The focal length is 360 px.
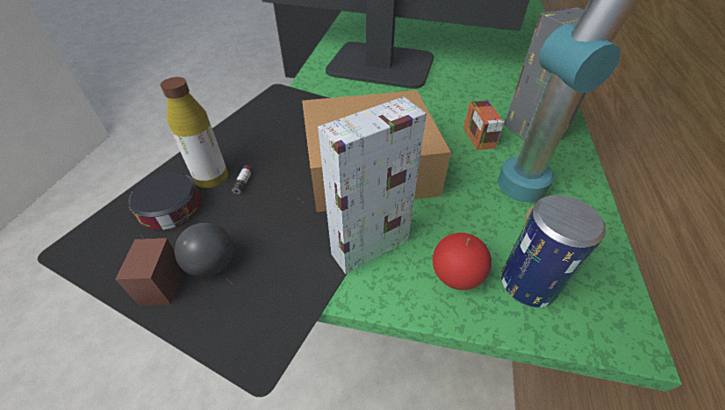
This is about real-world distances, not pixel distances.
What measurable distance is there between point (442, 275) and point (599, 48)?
0.931 ft

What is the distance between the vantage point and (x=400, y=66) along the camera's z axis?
2.631 ft

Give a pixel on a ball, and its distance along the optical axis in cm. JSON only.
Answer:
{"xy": [204, 249], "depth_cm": 40.1}

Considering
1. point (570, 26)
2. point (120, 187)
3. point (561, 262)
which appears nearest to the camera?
point (561, 262)

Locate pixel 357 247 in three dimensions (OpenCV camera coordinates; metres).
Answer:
(-0.006, 0.049, 0.419)

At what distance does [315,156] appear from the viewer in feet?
1.54

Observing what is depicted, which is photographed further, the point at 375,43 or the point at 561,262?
the point at 375,43

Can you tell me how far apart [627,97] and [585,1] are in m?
0.47

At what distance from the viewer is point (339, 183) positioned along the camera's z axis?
335 millimetres

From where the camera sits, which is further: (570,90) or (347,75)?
(347,75)

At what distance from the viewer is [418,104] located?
55.4 centimetres

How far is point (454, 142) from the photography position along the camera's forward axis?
628 millimetres

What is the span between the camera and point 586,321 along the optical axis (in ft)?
1.32

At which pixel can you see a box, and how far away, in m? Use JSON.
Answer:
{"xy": [483, 125], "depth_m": 0.578}

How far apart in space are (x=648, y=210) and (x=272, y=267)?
603mm

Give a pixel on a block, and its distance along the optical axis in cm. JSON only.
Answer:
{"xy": [150, 272], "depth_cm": 38.1}

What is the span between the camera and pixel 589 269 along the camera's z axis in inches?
17.74

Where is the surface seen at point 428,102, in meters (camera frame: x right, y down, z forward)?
(0.131, -0.203, 0.719)

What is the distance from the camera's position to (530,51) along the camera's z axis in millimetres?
563

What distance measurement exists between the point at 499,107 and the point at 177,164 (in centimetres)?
58.8
